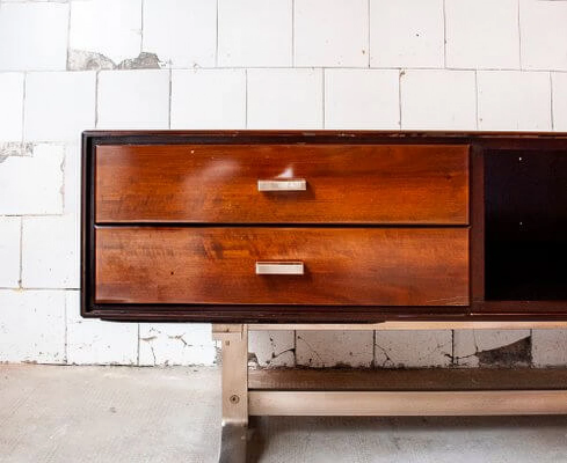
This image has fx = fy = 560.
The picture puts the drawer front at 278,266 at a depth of 1053 millimeters.
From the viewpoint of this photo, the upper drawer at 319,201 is 1064 millimeters away.
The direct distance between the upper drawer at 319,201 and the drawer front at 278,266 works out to 144 millimeters.
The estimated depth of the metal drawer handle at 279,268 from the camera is 1053 millimeters.
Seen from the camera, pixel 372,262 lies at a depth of 1066 millimeters.
